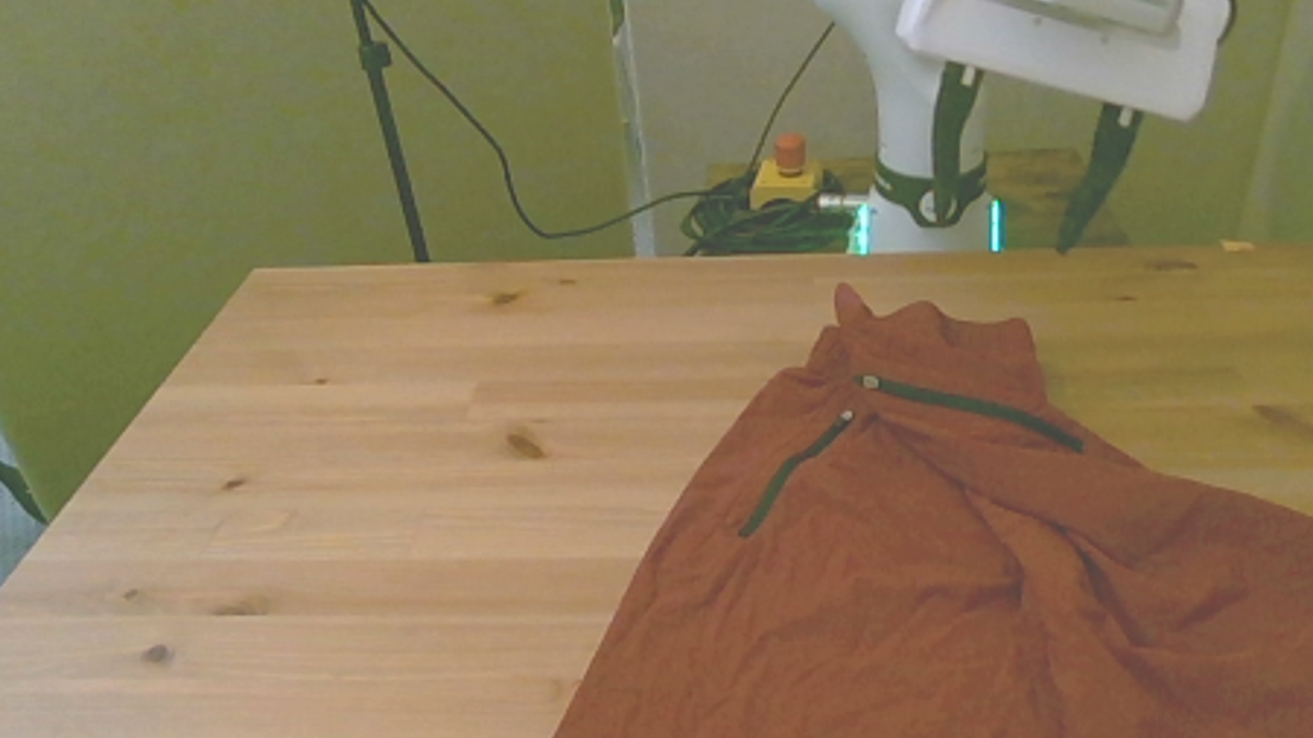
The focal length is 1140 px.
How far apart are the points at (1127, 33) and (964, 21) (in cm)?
10.4
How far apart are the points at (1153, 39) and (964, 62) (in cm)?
11.9
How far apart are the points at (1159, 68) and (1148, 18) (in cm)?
3.1
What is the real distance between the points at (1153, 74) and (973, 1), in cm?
12.5
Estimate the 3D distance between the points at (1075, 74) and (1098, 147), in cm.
5.1
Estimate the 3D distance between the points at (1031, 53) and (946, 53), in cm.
5.2
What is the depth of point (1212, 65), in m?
0.71
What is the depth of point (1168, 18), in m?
0.70
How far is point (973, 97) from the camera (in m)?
0.70
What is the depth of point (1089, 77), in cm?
70.1
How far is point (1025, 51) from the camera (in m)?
0.69
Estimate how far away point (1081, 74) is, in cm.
70.0
